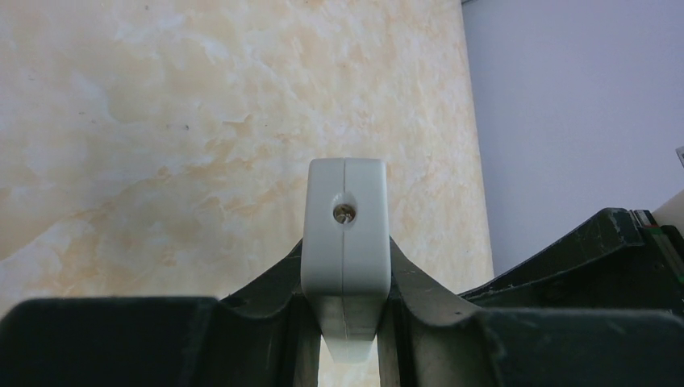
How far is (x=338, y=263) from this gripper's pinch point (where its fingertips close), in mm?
69

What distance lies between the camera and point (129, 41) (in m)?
0.197

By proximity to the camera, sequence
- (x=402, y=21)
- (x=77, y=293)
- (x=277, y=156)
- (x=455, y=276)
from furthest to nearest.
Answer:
(x=455, y=276) > (x=402, y=21) > (x=277, y=156) > (x=77, y=293)

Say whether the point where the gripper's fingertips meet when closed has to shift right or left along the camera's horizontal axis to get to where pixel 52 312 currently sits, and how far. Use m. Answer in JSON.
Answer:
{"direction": "left", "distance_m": 0.029}

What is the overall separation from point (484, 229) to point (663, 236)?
0.606 meters

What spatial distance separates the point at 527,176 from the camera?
0.774m

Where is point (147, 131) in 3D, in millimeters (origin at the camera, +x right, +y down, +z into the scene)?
(-116, -36, 200)

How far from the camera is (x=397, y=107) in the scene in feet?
1.529

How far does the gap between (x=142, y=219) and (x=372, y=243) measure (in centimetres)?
16.4

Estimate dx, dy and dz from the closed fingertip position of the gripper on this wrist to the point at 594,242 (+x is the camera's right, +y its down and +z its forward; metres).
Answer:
(0.121, 0.005, 0.020)

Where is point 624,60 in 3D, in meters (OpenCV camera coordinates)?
(0.534, -0.256, 0.664)

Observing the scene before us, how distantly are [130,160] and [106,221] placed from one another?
0.036m

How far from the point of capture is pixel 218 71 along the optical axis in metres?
0.244

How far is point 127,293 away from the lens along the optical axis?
0.183 metres

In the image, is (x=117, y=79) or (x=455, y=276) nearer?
(x=117, y=79)

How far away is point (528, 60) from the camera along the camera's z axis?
2.506 feet

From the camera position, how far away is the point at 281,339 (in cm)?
5.9

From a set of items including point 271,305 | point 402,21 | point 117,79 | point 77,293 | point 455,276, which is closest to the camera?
point 271,305

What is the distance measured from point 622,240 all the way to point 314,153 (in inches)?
9.14

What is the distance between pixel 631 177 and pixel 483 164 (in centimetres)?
27.9

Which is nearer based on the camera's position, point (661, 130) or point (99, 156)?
point (99, 156)

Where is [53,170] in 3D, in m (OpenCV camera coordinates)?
(-0.140, -0.011, 0.164)

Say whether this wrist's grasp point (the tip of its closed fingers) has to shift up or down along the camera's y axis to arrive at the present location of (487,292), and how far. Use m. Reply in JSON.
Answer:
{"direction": "down", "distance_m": 0.038}

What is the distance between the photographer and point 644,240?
160 millimetres

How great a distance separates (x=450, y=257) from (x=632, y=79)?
0.504 metres

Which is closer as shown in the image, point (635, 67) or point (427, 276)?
point (427, 276)

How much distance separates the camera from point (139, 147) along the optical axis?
19.6cm
